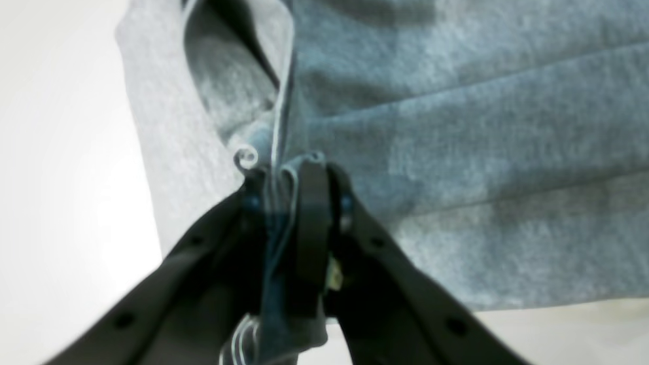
- what is distance of the point at (x=461, y=275) to the camera
[cm] Answer in JSON.
- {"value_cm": 15.9}
- What distance separates the point at (x=451, y=182) from the camera (cm)? Answer in JSON.
- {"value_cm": 15.4}
- the point at (x=617, y=222) vs the point at (x=2, y=128), which is further away
Answer in JSON.
- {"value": "point at (x=2, y=128)"}
- By how much does the camera's distance to the point at (x=439, y=210) exceed its distance to the point at (x=150, y=322) (cm)? Answer in JSON.
- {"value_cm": 9.8}
